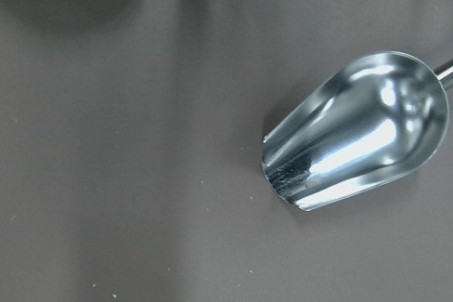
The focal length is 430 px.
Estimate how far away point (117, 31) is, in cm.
36.0
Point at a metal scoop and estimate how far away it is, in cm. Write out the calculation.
Position in the image: (373, 123)
Endpoints: (389, 52), (430, 156)
Size in the image = √((430 - 389)² + (156 - 52)²) = 112 px
Physical size ≈ 8.6 cm
Distance = focal length · physical size / size in the image = 430 · 8.6 / 112 = 33.0 cm
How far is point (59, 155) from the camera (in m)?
0.363
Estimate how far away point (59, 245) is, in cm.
36.7
